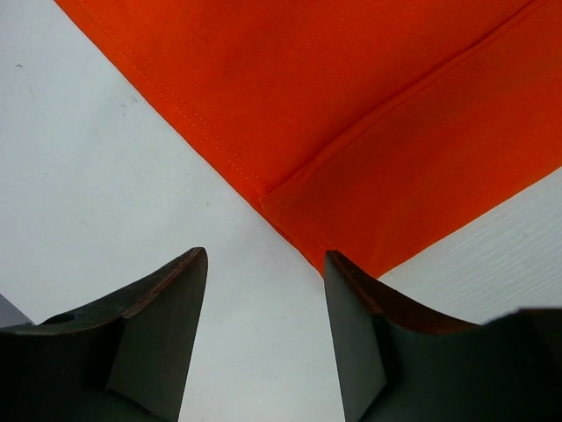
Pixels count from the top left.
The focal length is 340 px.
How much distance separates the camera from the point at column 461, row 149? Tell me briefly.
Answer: About 18.6 centimetres from the camera.
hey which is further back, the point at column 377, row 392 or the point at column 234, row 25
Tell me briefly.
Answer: The point at column 234, row 25, I'd say.
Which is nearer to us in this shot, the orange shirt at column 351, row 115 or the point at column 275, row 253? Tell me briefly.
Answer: The orange shirt at column 351, row 115 is the nearer one.
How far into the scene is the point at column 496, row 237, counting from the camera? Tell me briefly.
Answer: Around 20.1 centimetres.
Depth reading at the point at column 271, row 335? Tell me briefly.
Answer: Maybe 26.3 centimetres.
